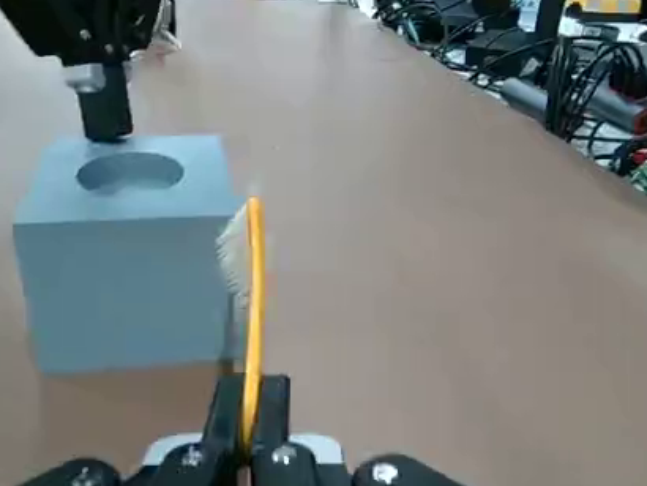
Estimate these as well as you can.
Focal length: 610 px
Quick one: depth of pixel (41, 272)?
24.3 centimetres
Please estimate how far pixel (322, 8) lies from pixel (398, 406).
112.3 centimetres
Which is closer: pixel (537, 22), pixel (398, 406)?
Pixel (398, 406)
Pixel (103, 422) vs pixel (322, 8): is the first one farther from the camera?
No
